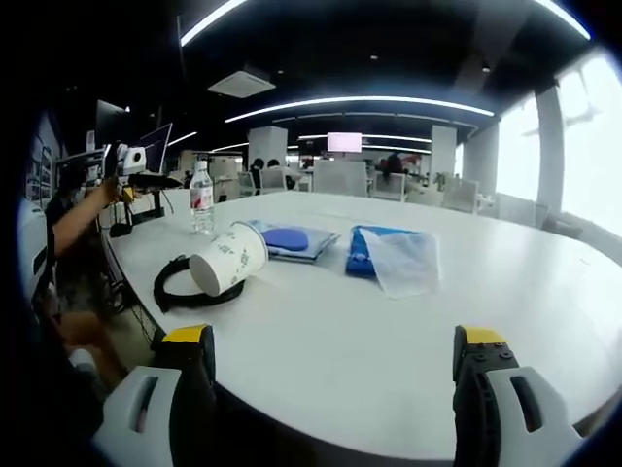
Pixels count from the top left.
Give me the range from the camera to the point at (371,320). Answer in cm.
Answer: 20.4cm
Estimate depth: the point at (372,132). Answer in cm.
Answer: 514.1cm
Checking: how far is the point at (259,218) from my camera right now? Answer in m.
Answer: 0.602m
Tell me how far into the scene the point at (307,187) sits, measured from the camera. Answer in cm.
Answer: 409.2cm
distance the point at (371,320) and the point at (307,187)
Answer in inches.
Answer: 160.3in
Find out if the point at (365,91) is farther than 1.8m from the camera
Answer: yes
